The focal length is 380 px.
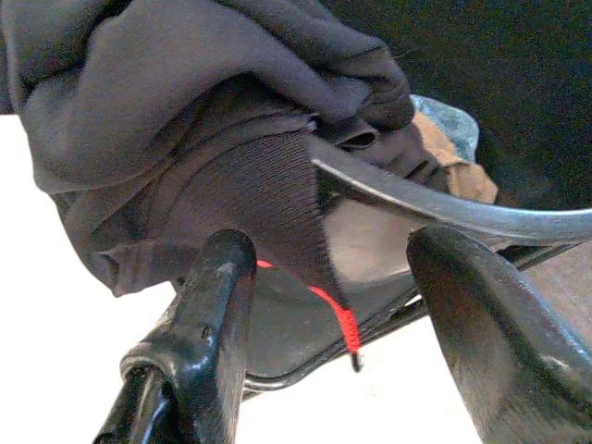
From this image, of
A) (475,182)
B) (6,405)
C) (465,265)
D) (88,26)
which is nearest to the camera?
(465,265)

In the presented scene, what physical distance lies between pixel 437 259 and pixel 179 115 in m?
0.081

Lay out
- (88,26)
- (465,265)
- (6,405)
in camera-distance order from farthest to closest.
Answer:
(6,405) → (88,26) → (465,265)

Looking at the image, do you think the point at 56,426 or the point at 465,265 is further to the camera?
the point at 56,426

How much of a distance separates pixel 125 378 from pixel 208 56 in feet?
0.249

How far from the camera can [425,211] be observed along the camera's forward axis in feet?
0.379

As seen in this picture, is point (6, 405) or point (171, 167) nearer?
point (171, 167)

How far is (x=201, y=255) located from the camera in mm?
82

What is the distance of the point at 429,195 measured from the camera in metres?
0.118

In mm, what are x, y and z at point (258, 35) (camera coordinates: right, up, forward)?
(-11, 50, 100)

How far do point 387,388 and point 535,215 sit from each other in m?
0.657

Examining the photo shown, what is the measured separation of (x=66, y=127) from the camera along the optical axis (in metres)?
0.114

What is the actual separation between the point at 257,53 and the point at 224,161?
34 millimetres

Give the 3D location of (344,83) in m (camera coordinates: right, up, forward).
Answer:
(0.016, 0.049, 0.134)

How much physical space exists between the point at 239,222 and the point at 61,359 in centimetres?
72.8

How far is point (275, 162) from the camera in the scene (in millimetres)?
109

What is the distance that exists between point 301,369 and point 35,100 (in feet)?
1.055

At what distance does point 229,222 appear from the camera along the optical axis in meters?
0.124

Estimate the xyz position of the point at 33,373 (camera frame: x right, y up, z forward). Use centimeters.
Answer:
(-47.0, -27.1, 65.5)

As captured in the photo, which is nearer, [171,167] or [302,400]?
[171,167]

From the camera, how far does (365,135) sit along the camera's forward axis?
0.142m

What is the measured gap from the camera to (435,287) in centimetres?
9.0

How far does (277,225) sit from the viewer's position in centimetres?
11.3
